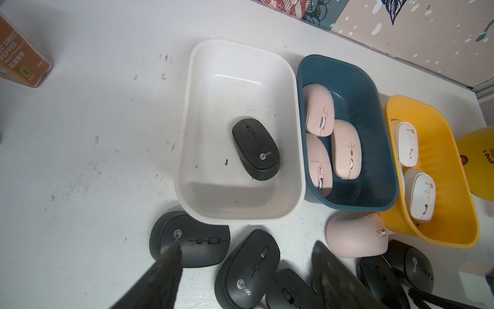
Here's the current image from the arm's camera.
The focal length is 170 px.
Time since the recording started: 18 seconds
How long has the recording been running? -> The recording has been running for 18 seconds.
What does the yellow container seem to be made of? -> Plastic
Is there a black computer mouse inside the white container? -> Yes, a black mouse is in the white container.
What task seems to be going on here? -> Sorting computer mice by colour into containers
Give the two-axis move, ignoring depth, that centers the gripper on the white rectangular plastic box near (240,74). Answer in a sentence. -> The offset is 0.9 centimeters to the left and 6.1 centimeters up.
